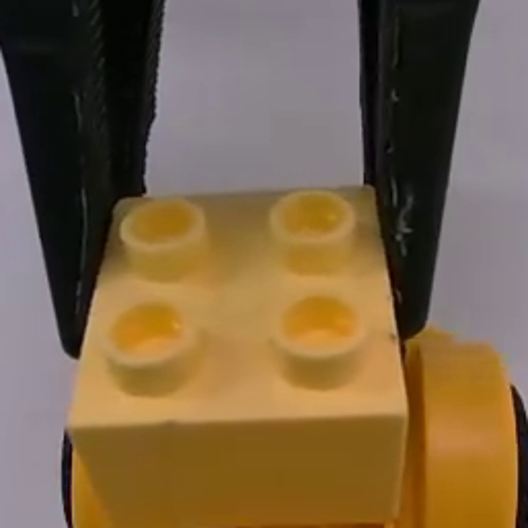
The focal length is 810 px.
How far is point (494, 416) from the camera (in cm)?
10.2
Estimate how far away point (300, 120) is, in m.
0.210
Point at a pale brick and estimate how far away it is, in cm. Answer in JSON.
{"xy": [239, 463], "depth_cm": 8.6}
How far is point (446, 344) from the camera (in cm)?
11.3
